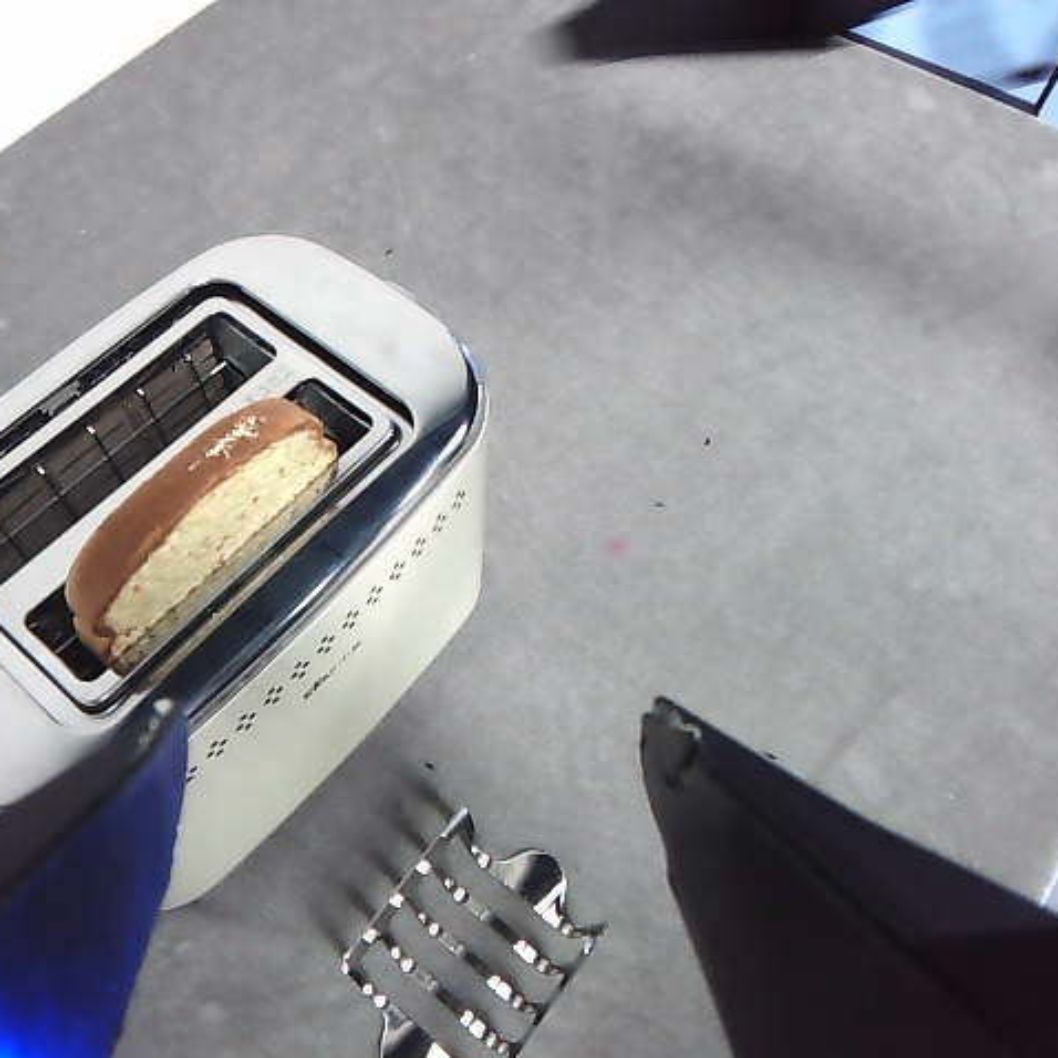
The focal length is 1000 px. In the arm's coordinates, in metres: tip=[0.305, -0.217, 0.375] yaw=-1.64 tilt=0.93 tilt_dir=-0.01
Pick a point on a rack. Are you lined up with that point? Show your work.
Rack: pixel (472, 941)
Spot straight below the gripper: (483, 1049)
Error right in the image ≈ -0.003 m
Error up in the image ≈ 0.043 m
Image right, in the arm's axes = (cos(yaw), sin(yaw)) = (cos(-1.64), sin(-1.64)) = (-0.069, -0.998)
Image up, in the arm's axes = (-sin(yaw), cos(yaw)) = (0.998, -0.069)
Move = error right * image right + error up * image up = -0.003 * (-0.069, -0.998) + 0.043 * (0.998, -0.069) = (0.043, 0.000) m
New position = tip + move = (0.305, -0.217) + (0.043, 0.000) = (0.348, -0.217) m
Length of the move = sqrt(0.043^2 + 0.000^2) = 0.043 m
Lined up (within 0.02 m)? 0.043 >= 0.02, so no
